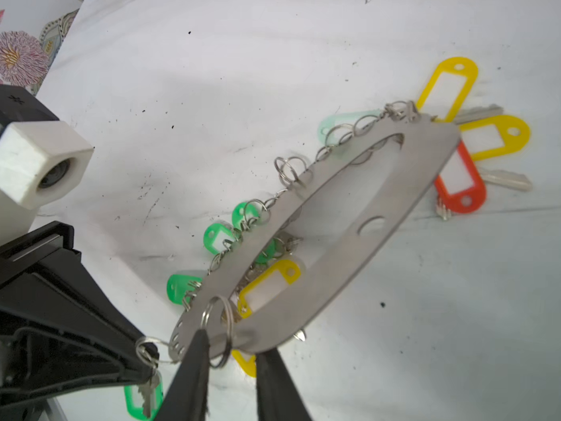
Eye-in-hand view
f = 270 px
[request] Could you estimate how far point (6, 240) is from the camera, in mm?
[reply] 125
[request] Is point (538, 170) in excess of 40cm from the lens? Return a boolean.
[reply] false
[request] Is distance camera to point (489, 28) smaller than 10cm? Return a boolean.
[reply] false
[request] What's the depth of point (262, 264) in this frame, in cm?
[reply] 19.9
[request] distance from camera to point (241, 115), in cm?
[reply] 23.6
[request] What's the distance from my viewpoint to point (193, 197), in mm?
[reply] 234
